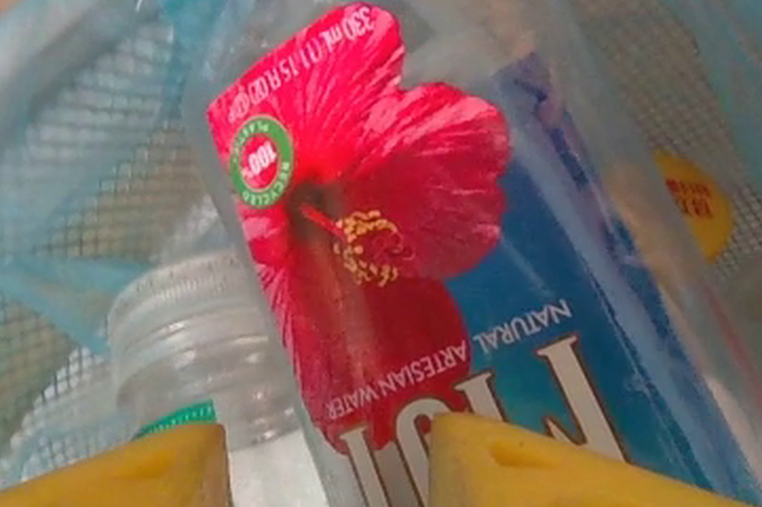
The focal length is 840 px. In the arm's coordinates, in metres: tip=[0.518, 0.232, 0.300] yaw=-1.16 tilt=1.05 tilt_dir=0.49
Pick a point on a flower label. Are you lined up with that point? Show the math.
Flower label: pixel (448, 263)
Spot straight below the gripper: (335, 474)
Gap right in the picture ≈ 0.015 m
Gap up in the picture ≈ 0.021 m
Picture right, in the arm's axes = (cos(yaw), sin(yaw)) = (cos(-1.16), sin(-1.16)) = (0.399, -0.917)
Picture up, in the arm's axes = (-sin(yaw), cos(yaw)) = (0.917, 0.399)
Move = gap right * picture right + gap up * picture up = 0.015 * (0.399, -0.917) + 0.021 * (0.917, 0.399) = (0.025, -0.005) m
Goal = tip + move = (0.518, 0.232) + (0.025, -0.005) = (0.543, 0.227) m
Distance to move = sqrt(0.025^2 + (-0.005)^2) = 0.025 m
Lined up (within 0.02 m)? 0.025 >= 0.02, so no
